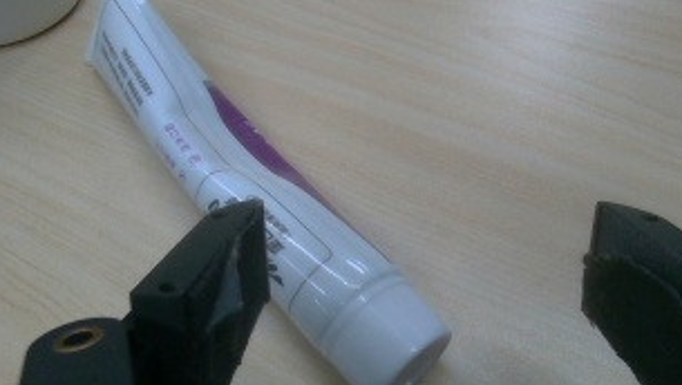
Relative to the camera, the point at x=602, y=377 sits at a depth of 127 millimeters.
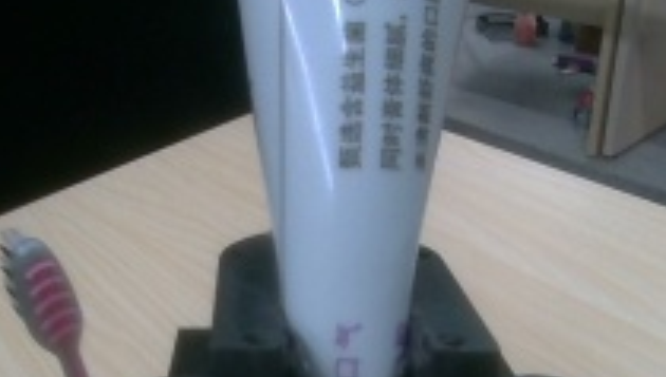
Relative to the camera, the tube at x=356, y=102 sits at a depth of 74 millimeters.
